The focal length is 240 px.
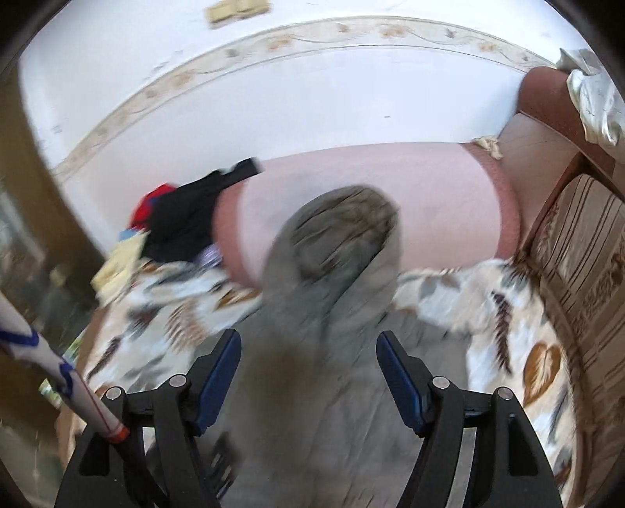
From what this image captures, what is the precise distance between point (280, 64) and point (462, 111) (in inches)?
20.80

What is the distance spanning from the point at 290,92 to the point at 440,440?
703 millimetres

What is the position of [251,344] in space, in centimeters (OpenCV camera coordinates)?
(-10.8, 14.0, 43.3)

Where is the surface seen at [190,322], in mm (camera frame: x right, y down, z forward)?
(-288, 127, 524)

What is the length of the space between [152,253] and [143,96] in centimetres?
52.3

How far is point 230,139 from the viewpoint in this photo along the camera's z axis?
2.020ft

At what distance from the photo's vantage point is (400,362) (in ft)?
0.30

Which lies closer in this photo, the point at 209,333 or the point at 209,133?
the point at 209,333

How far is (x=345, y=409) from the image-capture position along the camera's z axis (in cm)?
31.4

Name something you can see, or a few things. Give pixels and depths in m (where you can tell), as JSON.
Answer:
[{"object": "hood", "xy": [340, 238], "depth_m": 0.439}, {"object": "white pole", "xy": [58, 371]}, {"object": "jacket", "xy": [312, 390]}]

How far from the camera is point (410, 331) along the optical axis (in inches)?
15.67

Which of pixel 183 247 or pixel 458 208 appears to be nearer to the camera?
pixel 458 208

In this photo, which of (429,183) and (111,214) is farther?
(111,214)

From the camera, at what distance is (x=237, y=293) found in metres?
0.58

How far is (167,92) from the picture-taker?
0.47 m

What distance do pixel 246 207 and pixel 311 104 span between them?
33.7 cm

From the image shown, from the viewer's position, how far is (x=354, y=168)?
1.645 ft

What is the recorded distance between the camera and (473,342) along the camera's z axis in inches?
14.72
